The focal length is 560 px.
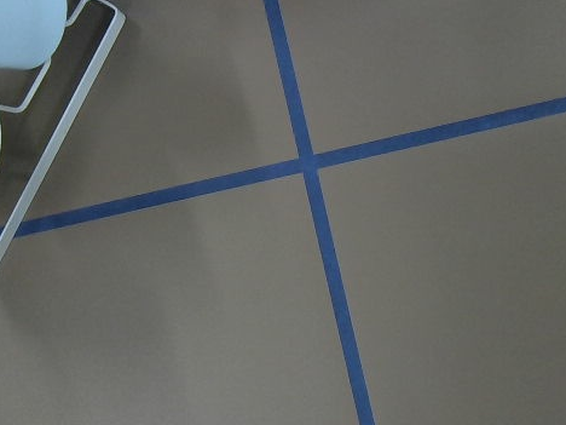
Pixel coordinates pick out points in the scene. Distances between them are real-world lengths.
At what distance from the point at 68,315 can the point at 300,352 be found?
0.161m

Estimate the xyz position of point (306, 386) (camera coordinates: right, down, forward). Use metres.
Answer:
(0.016, 0.117, 0.380)

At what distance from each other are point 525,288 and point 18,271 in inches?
13.50

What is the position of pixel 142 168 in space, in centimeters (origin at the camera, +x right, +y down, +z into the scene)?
(-9.6, -3.0, 38.6)

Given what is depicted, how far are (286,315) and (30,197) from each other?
19.2 centimetres

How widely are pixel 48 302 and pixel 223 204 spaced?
0.139m

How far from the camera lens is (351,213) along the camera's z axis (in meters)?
0.374

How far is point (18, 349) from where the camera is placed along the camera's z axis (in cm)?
39.7

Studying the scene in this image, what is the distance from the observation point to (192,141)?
38.3cm

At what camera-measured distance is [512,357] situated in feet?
1.203

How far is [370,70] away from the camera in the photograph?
1.216ft

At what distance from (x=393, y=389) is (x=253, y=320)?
104mm

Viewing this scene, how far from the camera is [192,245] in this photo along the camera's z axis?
384 mm

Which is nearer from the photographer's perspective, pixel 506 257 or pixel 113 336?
pixel 506 257

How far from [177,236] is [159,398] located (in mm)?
111

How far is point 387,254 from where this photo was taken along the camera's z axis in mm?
373

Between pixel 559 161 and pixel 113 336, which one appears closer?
pixel 559 161

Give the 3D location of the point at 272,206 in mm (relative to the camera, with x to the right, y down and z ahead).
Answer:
(-7, -4, 379)

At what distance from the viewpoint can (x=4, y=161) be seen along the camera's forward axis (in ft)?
1.290

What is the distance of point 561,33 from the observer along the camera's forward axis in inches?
14.12
